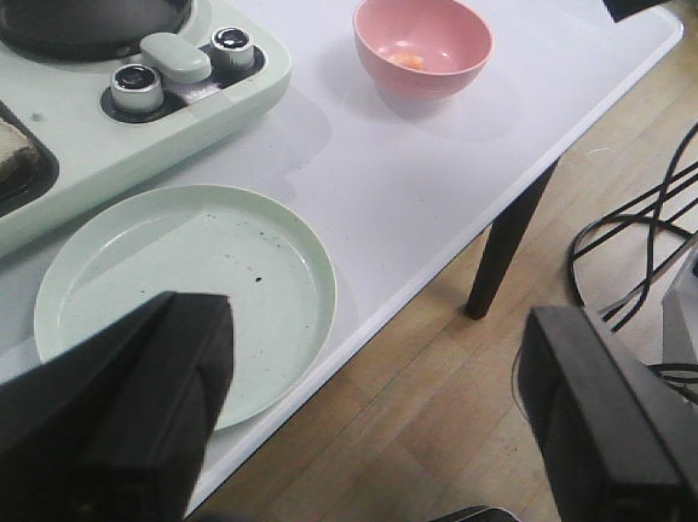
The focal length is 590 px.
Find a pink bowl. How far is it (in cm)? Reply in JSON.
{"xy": [424, 44], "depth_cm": 61.5}
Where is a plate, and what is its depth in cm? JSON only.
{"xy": [186, 238], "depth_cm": 43.4}
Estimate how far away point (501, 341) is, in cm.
132.4
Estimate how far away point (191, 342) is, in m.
0.10
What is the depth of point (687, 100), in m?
2.00
